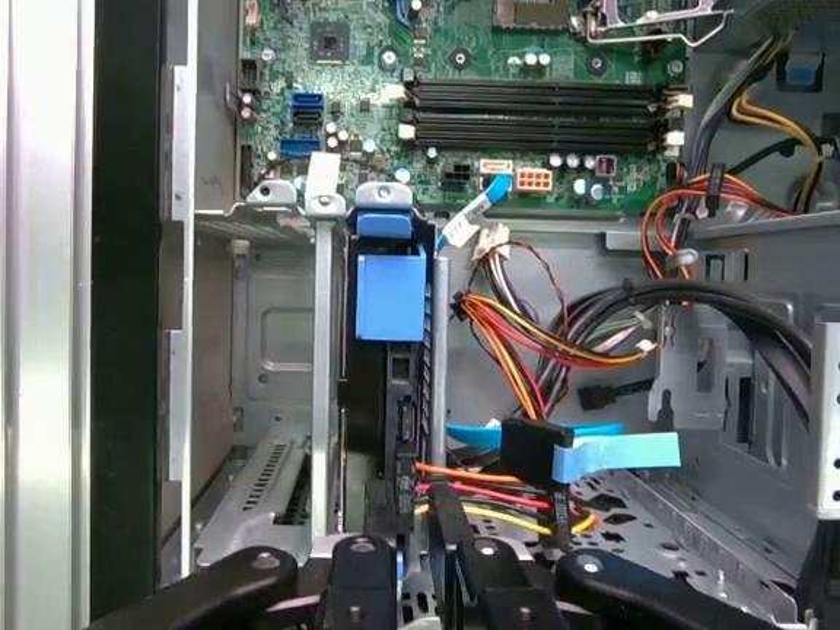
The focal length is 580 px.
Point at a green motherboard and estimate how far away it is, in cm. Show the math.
Location: (365, 13)
Opposite edges: (242, 70), (686, 70)
Size in pixels = 686 - 242 = 444 px
Actual size ≈ 24.4 cm
Distance from the camera = focal length · actual size / size in pixels = 580 · 24.4 / 444 = 31.9 cm
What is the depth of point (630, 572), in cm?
10.2
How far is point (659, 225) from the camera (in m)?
0.303
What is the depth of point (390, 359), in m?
0.183
